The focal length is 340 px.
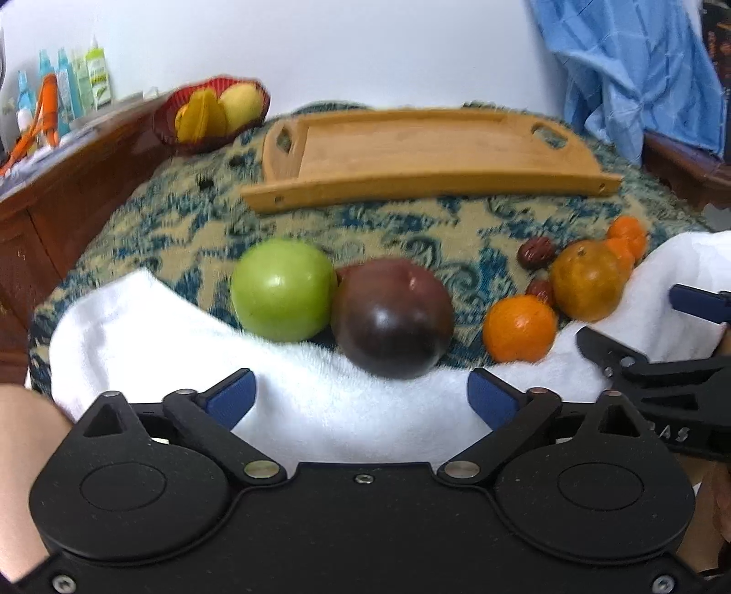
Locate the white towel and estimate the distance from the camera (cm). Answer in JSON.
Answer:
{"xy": [151, 329], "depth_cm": 18.6}

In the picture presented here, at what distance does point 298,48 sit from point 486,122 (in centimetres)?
46.4

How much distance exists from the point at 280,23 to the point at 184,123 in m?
0.365

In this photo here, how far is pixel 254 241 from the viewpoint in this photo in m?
0.258

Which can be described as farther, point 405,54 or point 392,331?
point 405,54

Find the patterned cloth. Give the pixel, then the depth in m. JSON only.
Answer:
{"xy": [411, 229], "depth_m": 0.261}

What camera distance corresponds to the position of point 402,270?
17.1 centimetres

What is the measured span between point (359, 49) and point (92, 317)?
0.743 meters

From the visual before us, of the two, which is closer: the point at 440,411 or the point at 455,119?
the point at 440,411

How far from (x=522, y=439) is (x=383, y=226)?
0.213 meters

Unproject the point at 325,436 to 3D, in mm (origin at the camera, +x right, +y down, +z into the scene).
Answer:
(-17, 68, 145)

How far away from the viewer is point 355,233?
0.256 m

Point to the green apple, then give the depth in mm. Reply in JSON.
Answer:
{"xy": [283, 297], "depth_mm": 161}

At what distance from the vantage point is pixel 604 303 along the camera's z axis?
16.8cm

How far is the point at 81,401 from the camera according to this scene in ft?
0.434

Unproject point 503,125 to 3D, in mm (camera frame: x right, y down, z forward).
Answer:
(217, -252, 454)

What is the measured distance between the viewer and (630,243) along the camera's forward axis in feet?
0.695

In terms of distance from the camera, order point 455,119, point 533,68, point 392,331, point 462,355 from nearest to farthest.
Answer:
1. point 392,331
2. point 462,355
3. point 455,119
4. point 533,68

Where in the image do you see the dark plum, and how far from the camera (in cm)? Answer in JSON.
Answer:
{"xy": [392, 318], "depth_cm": 15.1}

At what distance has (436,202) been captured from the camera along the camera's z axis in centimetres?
28.5

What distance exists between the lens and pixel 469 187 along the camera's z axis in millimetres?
283
